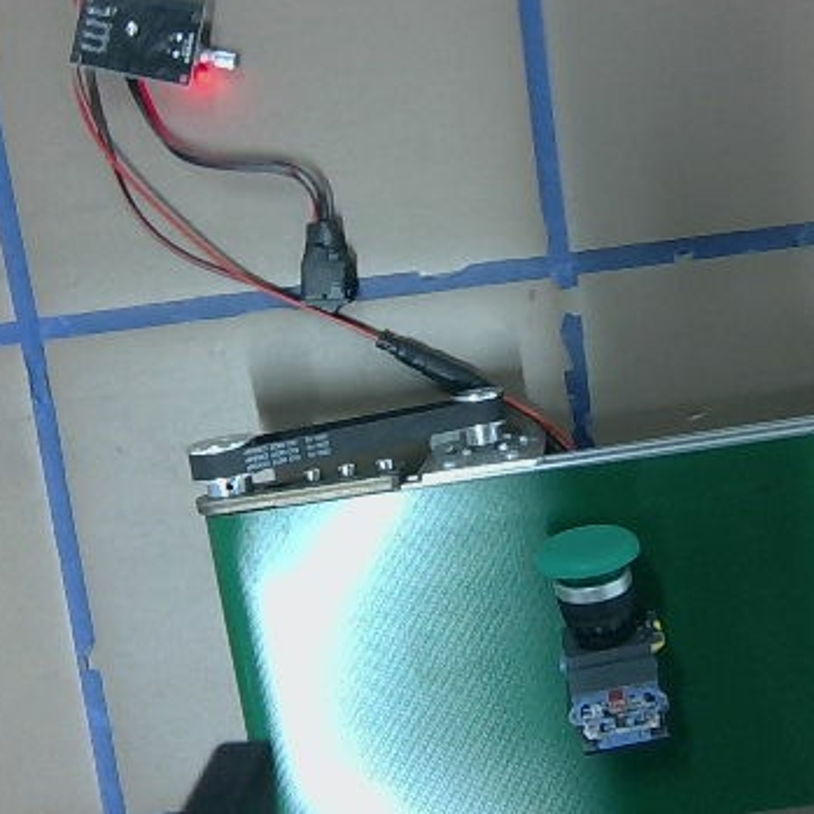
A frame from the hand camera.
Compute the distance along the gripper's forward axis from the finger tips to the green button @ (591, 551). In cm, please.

23.6 cm.

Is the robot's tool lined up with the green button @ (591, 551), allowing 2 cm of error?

No.

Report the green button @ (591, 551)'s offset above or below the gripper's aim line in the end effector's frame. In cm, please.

3.6 cm down.

